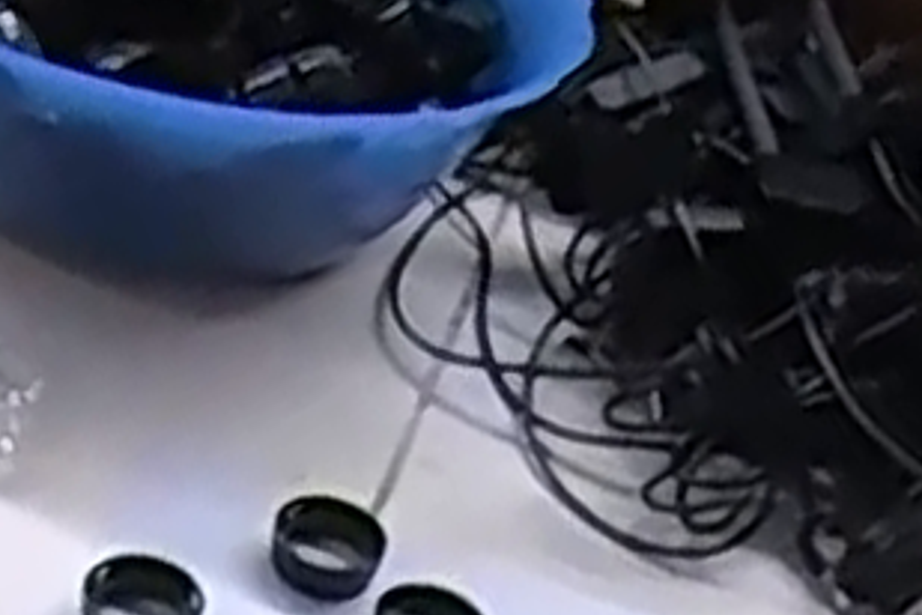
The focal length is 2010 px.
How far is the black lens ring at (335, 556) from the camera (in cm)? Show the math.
Endpoints: (269, 547), (387, 547)
Real size ≈ 3.0 cm
Apparent size = 387 - 269 = 118 px
Distance = focal length × real size / apparent size = 2010 × 3.0 / 118 = 51.1 cm
